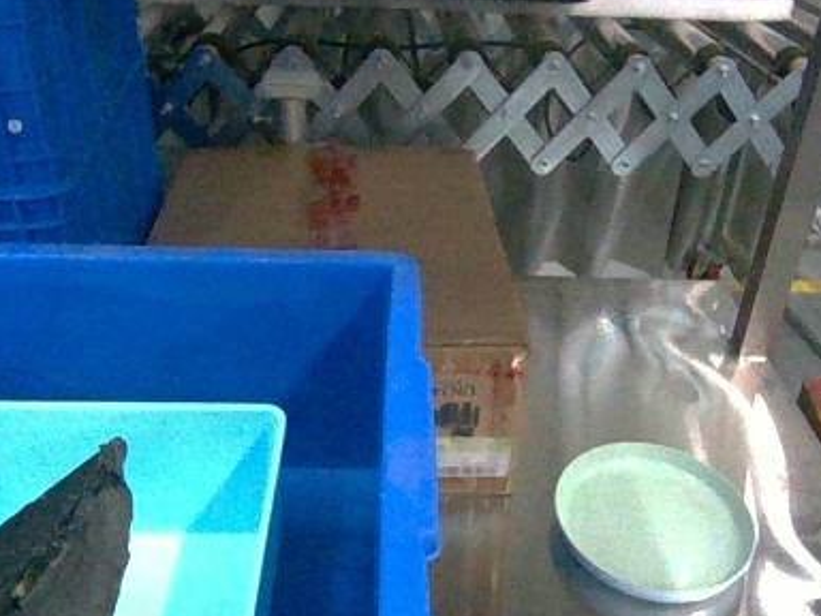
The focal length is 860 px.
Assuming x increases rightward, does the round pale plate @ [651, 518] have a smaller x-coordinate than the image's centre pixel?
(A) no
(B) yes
(A) no
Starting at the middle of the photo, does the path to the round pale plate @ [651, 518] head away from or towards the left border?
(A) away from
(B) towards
(A) away from
